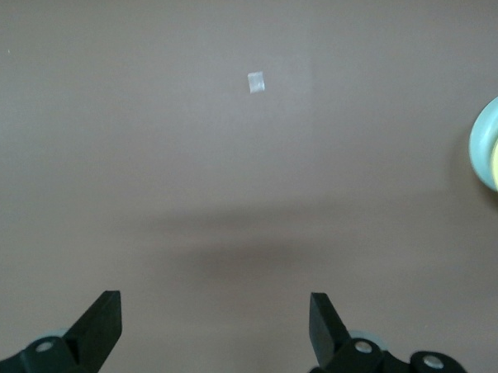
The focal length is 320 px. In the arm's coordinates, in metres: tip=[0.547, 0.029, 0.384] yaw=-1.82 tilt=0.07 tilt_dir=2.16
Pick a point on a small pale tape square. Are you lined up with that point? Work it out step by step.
Small pale tape square: at (256, 83)
Spot straight below the gripper: (241, 183)
Gap right in the picture ≈ 0.028 m
Gap up in the picture ≈ 0.165 m
Picture right, in the arm's axes = (cos(yaw), sin(yaw)) = (cos(-1.82), sin(-1.82)) = (-0.247, -0.969)
Picture up, in the arm's axes = (-sin(yaw), cos(yaw)) = (0.969, -0.247)
Move = gap right * picture right + gap up * picture up = 0.028 * (-0.247, -0.969) + 0.165 * (0.969, -0.247) = (0.153, -0.068) m
New position = tip + move = (0.547, 0.029) + (0.153, -0.068) = (0.700, -0.039) m
Length of the move = sqrt(0.153^2 + (-0.068)^2) = 0.167 m
Lined up (within 0.02 m)? 0.167 >= 0.02, so no
